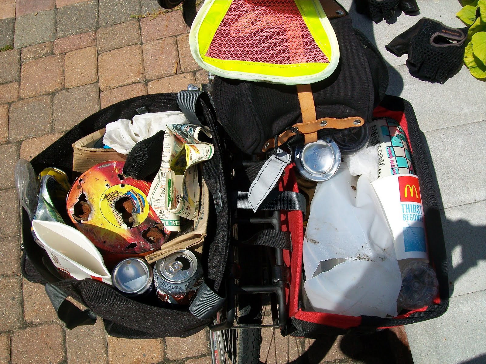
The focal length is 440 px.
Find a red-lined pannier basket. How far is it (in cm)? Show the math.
Location: (432, 231)
Opposite edges: (315, 338), (424, 138)
Size in the image = √((424 − 315)² + (338 − 138)²) = 228 px
Actual size ≈ 33.7 cm
Distance from the camera = focal length × actual size / size in the image = 440 × 33.7 / 228 = 65.0 cm
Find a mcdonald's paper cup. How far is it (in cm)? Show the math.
Location: (403, 214)
Opposite edges: (393, 176), (415, 257)
Size in the image = √((415 − 393)² + (257 − 176)²) = 84 px
Actual size ≈ 13.1 cm
Distance from the camera = focal length × actual size / size in the image = 440 × 13.1 / 84 = 68.6 cm
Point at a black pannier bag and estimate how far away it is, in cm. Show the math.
Location: (105, 295)
Opposite edges: (118, 336), (165, 93)
Size in the image = √((165 − 118)² + (336 − 93)²) = 248 px
Actual size ≈ 34.1 cm
Distance from the camera = focal length × actual size / size in the image = 440 × 34.1 / 248 = 60.5 cm
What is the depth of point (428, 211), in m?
0.675
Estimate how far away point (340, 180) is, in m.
0.725
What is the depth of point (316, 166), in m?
0.731
